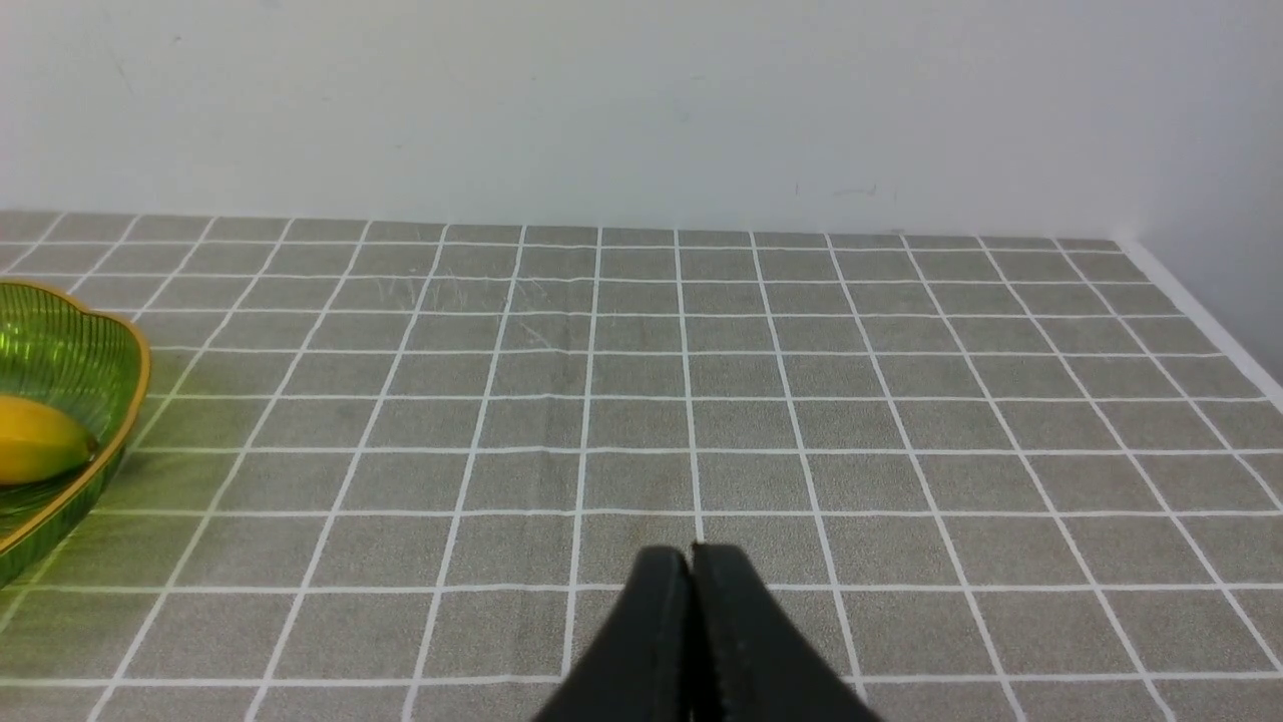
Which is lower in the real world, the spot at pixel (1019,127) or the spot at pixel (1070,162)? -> The spot at pixel (1070,162)
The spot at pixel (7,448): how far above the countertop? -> 1.1 in
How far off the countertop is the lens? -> 9.6 in
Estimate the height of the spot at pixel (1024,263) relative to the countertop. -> 0.0 in
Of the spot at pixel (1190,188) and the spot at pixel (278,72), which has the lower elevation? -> The spot at pixel (1190,188)
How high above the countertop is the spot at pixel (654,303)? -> 0.0 in
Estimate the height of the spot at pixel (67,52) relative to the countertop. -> 3.9 in
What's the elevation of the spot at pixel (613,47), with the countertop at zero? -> 4.4 in
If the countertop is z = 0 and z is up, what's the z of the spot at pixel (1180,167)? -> 2.0 in
